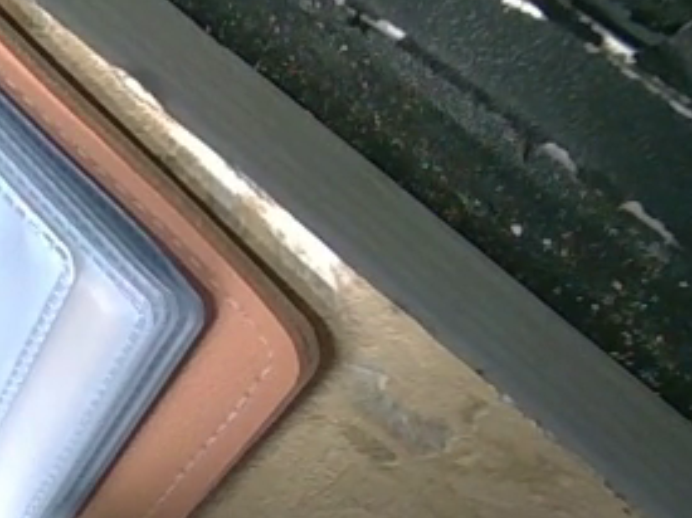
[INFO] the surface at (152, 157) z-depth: 0.12 m
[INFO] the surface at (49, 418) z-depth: 0.13 m
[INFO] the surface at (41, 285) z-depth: 0.12 m
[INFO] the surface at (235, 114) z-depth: 0.12 m
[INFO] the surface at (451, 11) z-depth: 0.09 m
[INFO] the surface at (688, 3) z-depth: 0.09 m
